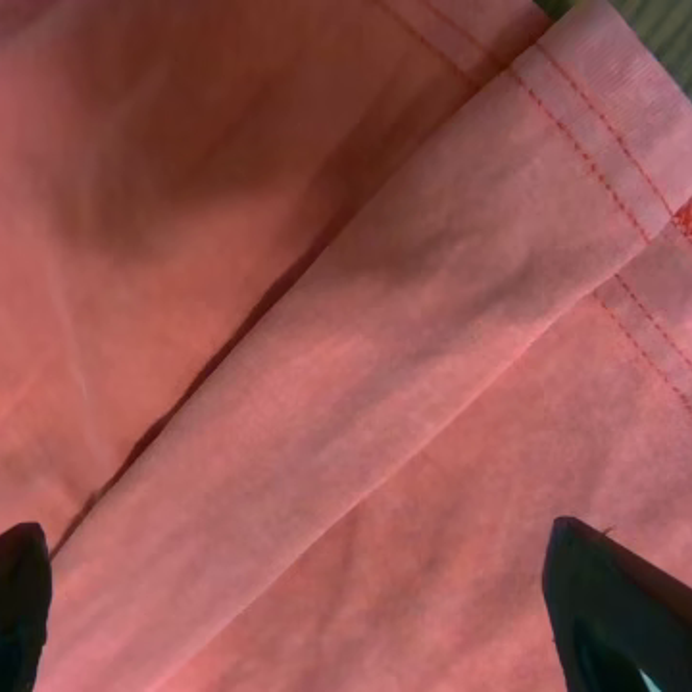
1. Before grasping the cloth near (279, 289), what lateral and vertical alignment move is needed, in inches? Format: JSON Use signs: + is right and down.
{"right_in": -0.1, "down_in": -0.7}
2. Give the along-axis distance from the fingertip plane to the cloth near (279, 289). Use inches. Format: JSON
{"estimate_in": 3.1}
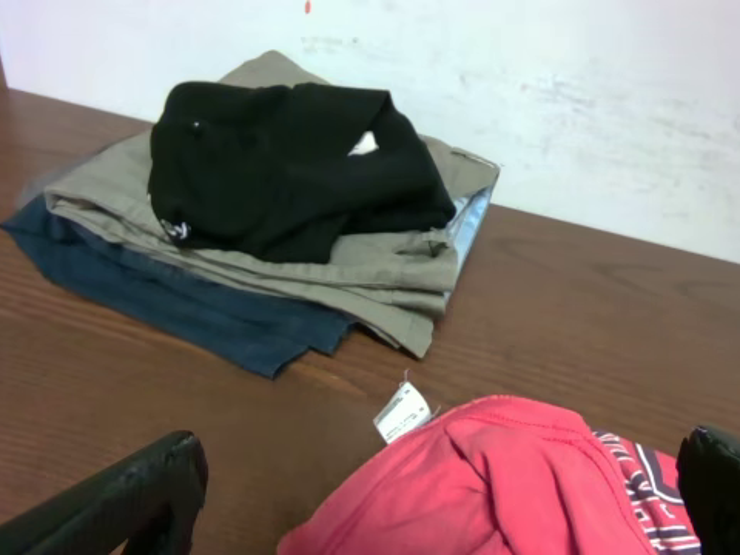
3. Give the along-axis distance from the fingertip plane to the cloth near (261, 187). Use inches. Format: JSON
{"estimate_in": 9.9}
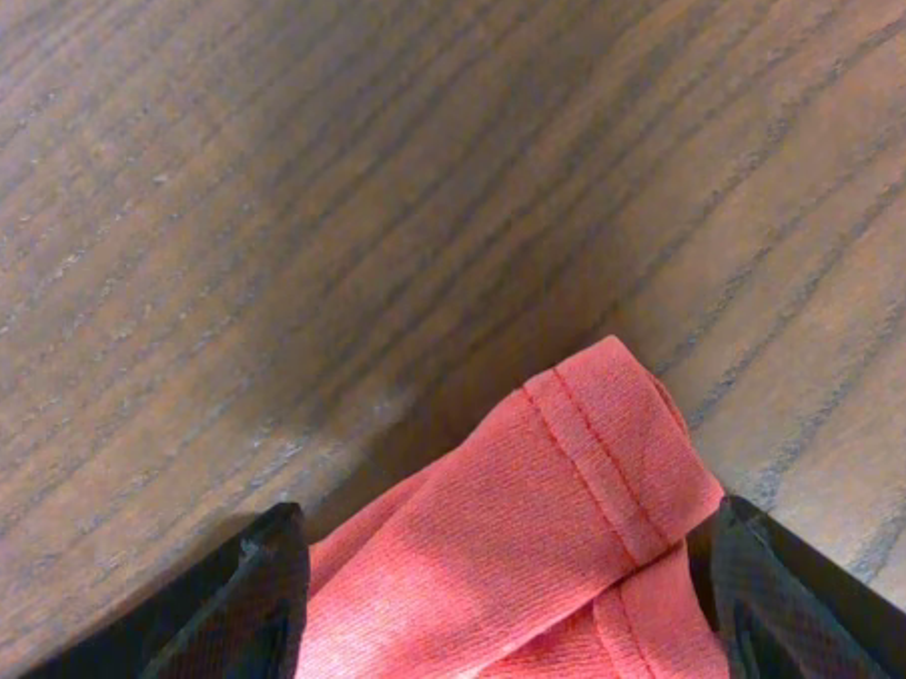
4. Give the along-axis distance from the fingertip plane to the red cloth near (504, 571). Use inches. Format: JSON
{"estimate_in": 0.3}
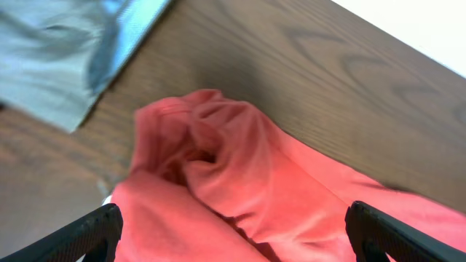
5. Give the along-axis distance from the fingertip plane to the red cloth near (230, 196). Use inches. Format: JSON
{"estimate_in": 3.0}
